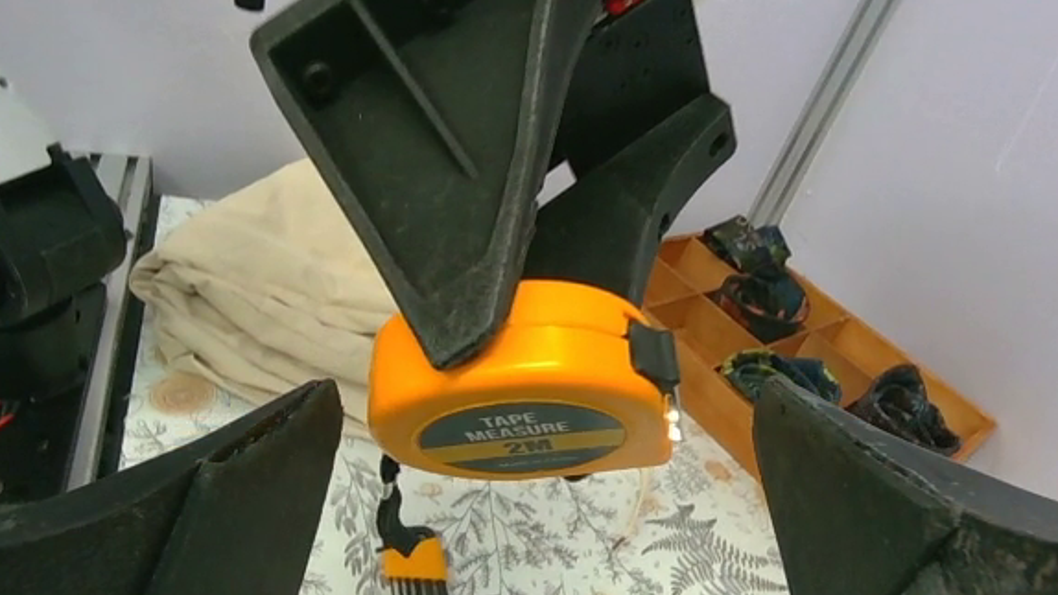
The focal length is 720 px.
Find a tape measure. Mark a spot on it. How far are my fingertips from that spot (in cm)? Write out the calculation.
Where the fingertips would meet: pixel (543, 397), depth ≈ 14.9 cm
Tape measure: pixel (570, 391), depth ≈ 12.3 cm
Ahead = object depth - fingertip depth = 12.3 - 14.9 = -2.6 cm
Right of the fingertips ≈ 0.5 cm
Down from the fingertips ≈ -0.4 cm
Straight-line distance = √(ahead² + right² + down²) = √((-2.6)² + 0.5² + (-0.4)²) = 2.7 cm
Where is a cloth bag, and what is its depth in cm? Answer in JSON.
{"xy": [268, 297], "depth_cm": 52.8}
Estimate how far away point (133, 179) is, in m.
0.648
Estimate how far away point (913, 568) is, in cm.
8.3
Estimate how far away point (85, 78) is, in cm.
62.1
